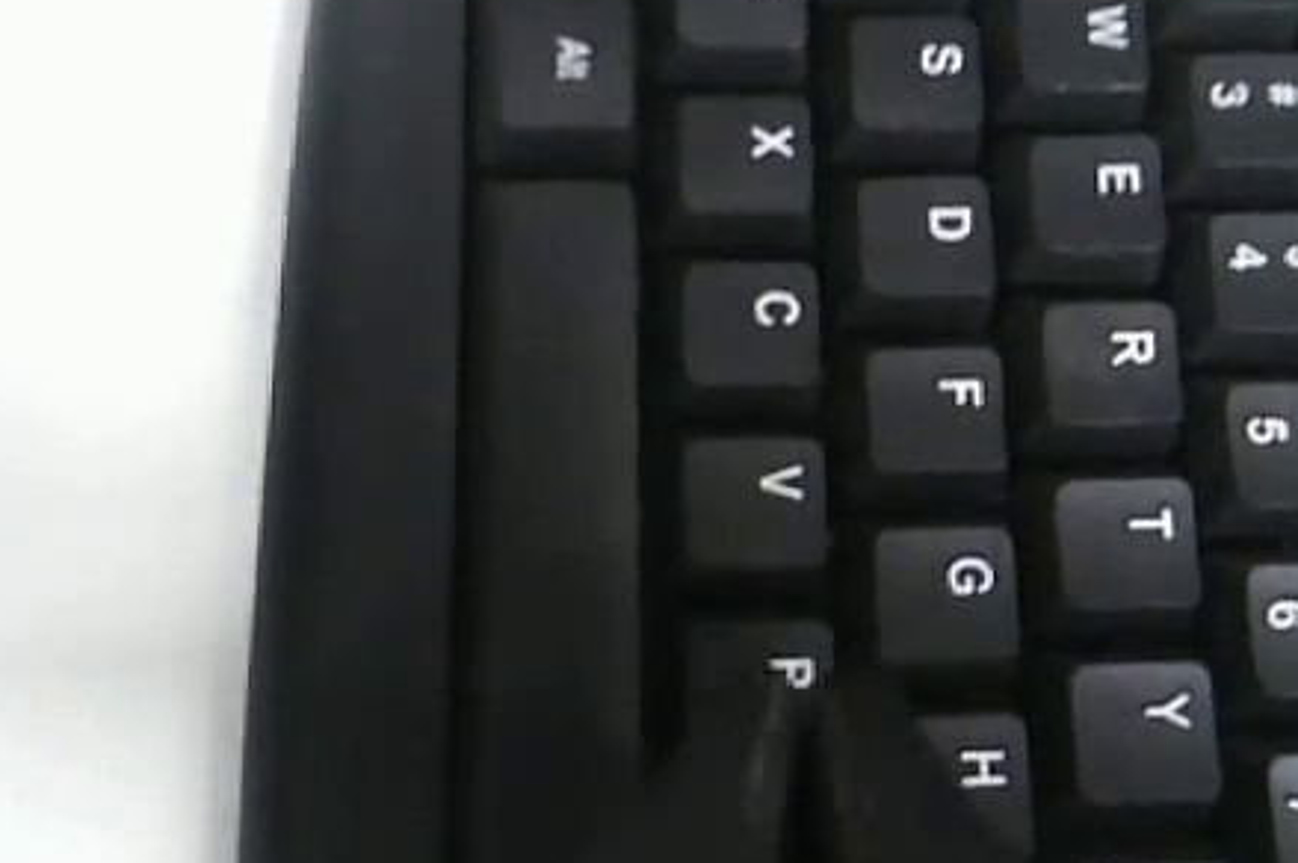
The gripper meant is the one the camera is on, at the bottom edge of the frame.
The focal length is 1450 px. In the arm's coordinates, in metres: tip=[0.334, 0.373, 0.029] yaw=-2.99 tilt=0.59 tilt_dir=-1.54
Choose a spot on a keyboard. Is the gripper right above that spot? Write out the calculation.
Keyboard: at (968, 240)
Where the gripper would land: (778, 839)
Offset right in the picture ≈ 0.019 m
Offset up in the picture ≈ 0.062 m
Picture right, in the arm's axes = (cos(yaw), sin(yaw)) = (cos(-2.99), sin(-2.99)) = (-0.989, -0.151)
Picture up, in the arm's axes = (-sin(yaw), cos(yaw)) = (0.151, -0.989)
Move = offset right × picture right + offset up × picture up = 0.019 × (-0.989, -0.151) + 0.062 × (0.151, -0.989) = (-0.009, -0.064) m
Goal = tip + move = (0.334, 0.373) + (-0.009, -0.064) = (0.325, 0.309) m
Length of the move = √((-0.009)² + (-0.064)²) = 0.065 m
Lined up (within 0.02 m)? 0.065 ≥ 0.02, so no
